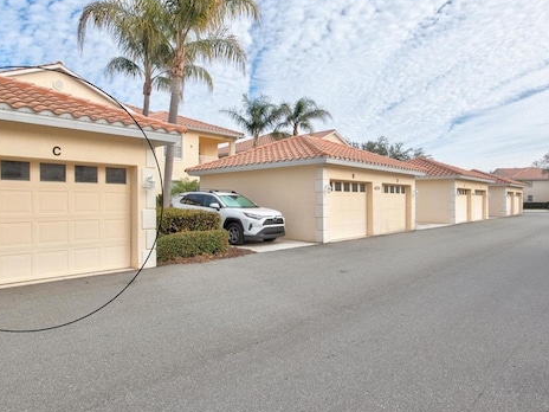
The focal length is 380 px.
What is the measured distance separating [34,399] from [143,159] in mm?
5710

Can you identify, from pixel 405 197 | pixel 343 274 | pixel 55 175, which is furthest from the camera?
pixel 405 197

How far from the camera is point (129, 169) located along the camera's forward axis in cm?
781

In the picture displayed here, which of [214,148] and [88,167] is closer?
[88,167]

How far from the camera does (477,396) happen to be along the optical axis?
316 cm

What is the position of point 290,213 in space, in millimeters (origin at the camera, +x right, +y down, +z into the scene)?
(555, 273, 13864)

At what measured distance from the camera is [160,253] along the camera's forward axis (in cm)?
847

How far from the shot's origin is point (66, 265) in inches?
271

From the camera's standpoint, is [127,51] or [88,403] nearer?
[88,403]

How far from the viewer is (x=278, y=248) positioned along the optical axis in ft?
38.3

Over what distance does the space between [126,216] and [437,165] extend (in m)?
22.7

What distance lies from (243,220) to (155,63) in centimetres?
667

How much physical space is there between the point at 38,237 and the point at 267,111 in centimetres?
2042

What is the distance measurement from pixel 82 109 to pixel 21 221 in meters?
2.38

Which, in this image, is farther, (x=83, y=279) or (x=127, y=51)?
(x=127, y=51)

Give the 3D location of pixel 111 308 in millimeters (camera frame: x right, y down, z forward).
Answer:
(-2289, 1435, 5160)

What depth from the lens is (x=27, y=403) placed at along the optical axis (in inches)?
109

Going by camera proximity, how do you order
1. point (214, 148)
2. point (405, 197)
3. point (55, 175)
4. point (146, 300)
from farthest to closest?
1. point (214, 148)
2. point (405, 197)
3. point (55, 175)
4. point (146, 300)

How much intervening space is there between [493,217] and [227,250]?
101ft

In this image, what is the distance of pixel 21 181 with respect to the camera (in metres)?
6.29

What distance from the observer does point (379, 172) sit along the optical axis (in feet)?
54.1

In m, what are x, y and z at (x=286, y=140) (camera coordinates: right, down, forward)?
(0.54, -3.07, 17.53)

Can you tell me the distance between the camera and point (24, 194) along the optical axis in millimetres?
6294
